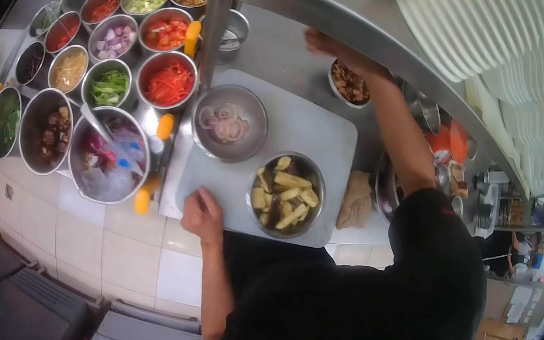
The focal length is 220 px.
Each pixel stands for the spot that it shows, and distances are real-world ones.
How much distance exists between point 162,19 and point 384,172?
689 millimetres

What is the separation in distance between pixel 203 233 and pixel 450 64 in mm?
478

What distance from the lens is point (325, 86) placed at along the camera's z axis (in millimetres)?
589

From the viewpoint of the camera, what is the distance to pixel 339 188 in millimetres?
566

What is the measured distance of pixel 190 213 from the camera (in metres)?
0.40

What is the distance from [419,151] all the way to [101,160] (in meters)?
0.59

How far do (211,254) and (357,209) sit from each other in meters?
0.37

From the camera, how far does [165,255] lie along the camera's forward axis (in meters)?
1.19

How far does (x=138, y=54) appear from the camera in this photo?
0.41 metres

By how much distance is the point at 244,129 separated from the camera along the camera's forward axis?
476mm

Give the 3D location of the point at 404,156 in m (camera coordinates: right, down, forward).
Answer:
(0.215, -0.015, 0.316)

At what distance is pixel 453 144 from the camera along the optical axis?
0.57m

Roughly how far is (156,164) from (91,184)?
0.17m

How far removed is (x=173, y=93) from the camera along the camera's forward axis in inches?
16.23

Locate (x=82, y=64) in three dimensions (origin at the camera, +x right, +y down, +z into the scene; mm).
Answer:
(-425, -219, 319)

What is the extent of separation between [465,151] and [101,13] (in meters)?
1.26

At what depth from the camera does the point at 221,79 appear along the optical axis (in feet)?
1.56

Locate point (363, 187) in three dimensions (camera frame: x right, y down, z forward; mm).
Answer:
(243, 51, 557)
